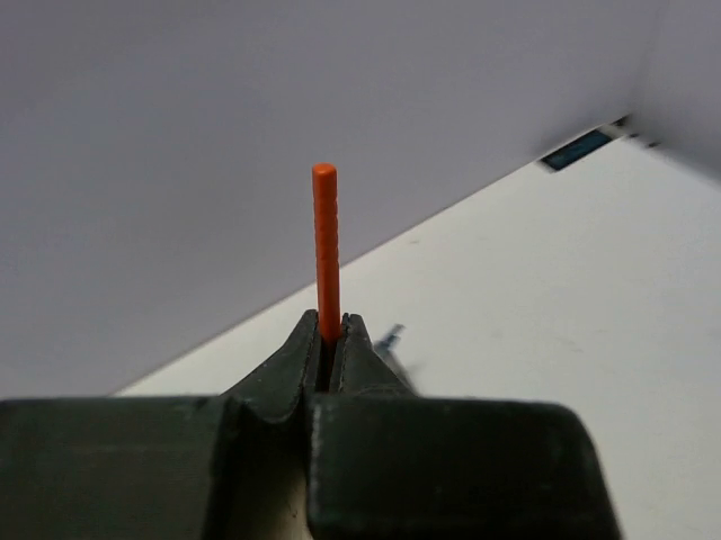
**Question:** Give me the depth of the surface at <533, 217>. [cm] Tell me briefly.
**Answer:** The z-distance from the camera to the surface at <533, 217> is 53.3 cm.

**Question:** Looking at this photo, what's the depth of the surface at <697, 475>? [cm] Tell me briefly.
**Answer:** The surface at <697, 475> appears at a camera distance of 34.3 cm.

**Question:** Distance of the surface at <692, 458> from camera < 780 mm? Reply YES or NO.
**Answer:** YES.

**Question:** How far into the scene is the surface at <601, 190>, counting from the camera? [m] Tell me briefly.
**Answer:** In this image, the depth of the surface at <601, 190> is roughly 0.539 m.

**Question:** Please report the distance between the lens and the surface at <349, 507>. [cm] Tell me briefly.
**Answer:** The camera is separated from the surface at <349, 507> by 3.0 cm.

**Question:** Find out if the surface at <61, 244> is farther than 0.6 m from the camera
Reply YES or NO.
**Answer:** NO.

